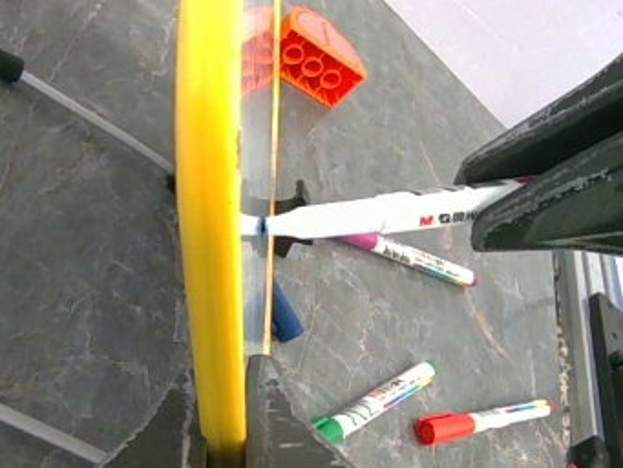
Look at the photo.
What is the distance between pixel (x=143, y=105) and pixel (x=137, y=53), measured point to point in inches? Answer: 1.5 in
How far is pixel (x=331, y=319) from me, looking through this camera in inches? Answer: 15.2 in
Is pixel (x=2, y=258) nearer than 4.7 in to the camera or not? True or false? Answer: False
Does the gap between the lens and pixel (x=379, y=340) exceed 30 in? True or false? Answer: False
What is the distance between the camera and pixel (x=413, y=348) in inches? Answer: 16.8 in
